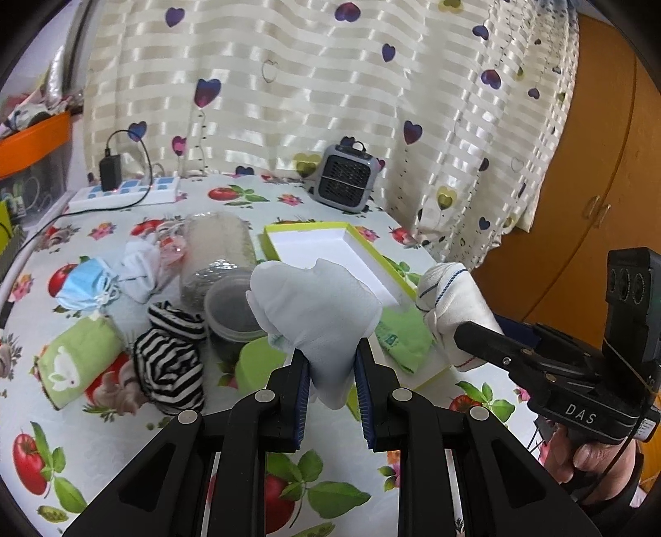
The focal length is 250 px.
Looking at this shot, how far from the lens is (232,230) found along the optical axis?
0.28 meters

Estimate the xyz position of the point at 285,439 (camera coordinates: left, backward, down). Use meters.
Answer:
(0.014, -0.066, 0.048)

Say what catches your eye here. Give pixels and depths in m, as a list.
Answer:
- white cloth wad [314, 306]: 0.106 m
- jar [215, 252]: 0.237 m

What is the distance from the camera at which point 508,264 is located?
33.68 inches

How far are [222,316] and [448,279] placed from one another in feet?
0.57

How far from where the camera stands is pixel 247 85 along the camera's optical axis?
1.255 ft

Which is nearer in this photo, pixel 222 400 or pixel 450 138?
pixel 222 400

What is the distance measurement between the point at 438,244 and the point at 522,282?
39.6 centimetres

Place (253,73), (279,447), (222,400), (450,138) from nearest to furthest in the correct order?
(279,447) → (222,400) → (253,73) → (450,138)

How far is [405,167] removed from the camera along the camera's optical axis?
62.0 centimetres

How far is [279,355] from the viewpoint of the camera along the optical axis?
18.0cm

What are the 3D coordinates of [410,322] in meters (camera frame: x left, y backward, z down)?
(-0.100, -0.302, 0.051)

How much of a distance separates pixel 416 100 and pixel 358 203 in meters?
0.34

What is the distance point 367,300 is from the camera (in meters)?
0.12

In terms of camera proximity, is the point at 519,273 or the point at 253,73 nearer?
the point at 253,73

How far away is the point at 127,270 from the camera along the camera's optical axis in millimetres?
218

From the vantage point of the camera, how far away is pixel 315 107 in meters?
0.49

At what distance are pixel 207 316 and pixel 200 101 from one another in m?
0.46
